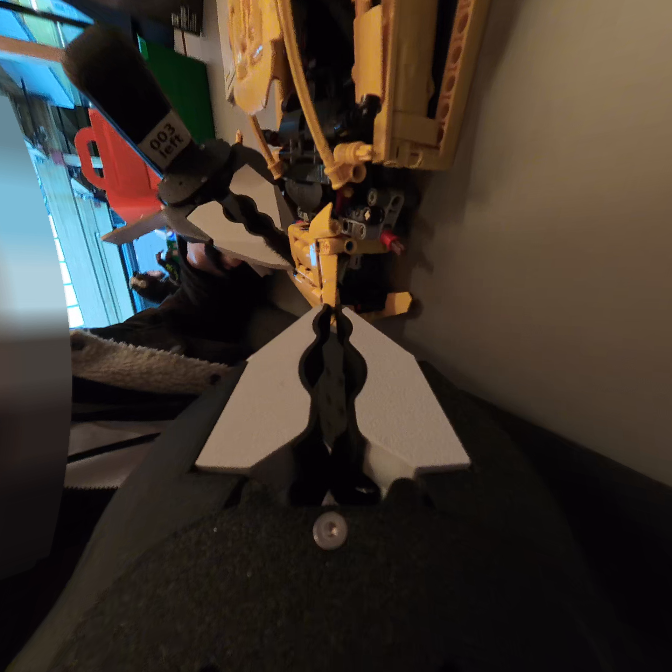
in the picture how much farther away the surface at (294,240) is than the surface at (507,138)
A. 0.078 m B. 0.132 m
A
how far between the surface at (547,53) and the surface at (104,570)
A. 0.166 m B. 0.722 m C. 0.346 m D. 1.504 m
A
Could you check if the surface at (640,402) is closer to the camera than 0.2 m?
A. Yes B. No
A
